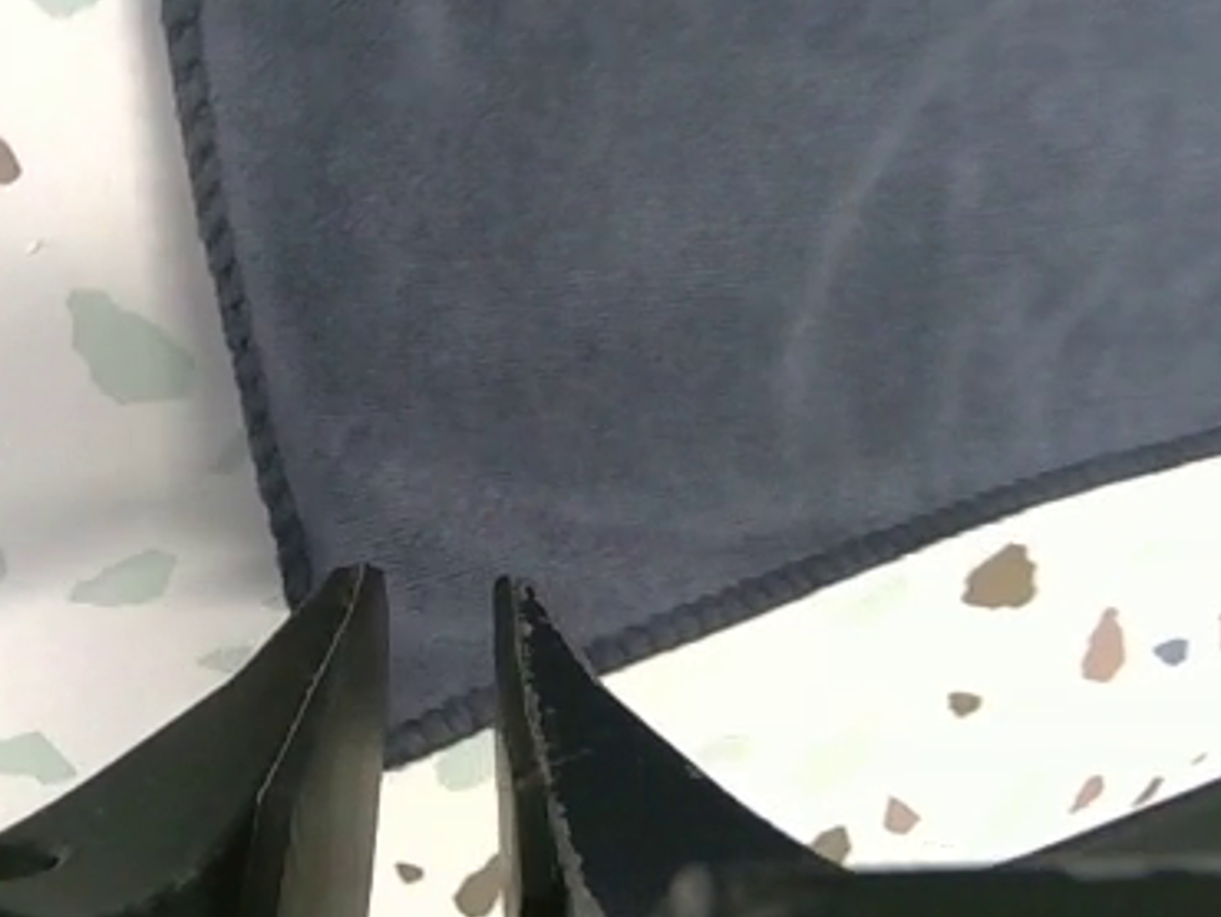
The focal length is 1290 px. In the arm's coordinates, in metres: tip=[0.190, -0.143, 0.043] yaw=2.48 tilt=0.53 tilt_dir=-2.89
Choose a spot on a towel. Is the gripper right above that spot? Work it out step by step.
Towel: at (833, 70)
Where the gripper would land: (353, 451)
Offset right in the image ~ 0.071 m
Offset up in the image ~ 0.049 m
Image right, in the arm's axes = (cos(yaw), sin(yaw)) = (cos(2.48), sin(2.48)) = (-0.789, 0.614)
Image up, in the arm's axes = (-sin(yaw), cos(yaw)) = (-0.614, -0.789)
Move = offset right * image right + offset up * image up = 0.071 * (-0.789, 0.614) + 0.049 * (-0.614, -0.789) = (-0.086, 0.005) m
Target = tip + move = (0.190, -0.143) + (-0.086, 0.005) = (0.104, -0.138) m
Length of the move = sqrt((-0.086)**2 + 0.005**2) = 0.086 m
Lined up (within 0.02 m)? 0.086 >= 0.02, so no
